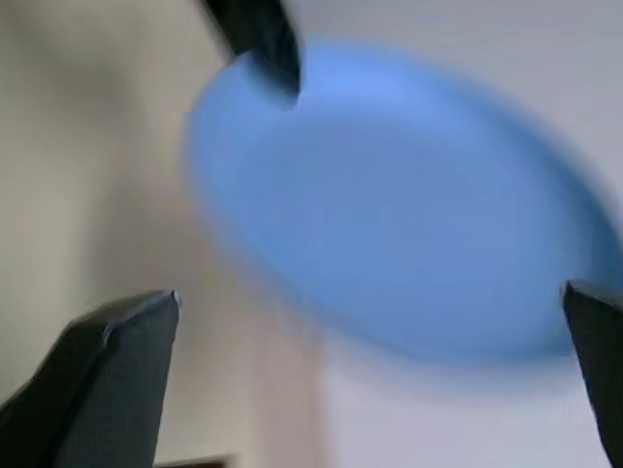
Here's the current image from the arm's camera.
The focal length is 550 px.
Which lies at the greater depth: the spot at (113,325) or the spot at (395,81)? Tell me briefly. The spot at (395,81) is the more distant one.
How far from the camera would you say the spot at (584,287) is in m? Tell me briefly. The spot at (584,287) sits about 0.096 meters away.
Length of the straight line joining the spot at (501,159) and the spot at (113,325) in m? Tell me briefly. Approximately 0.268 meters.
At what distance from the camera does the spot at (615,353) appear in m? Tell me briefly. About 0.081 meters from the camera.
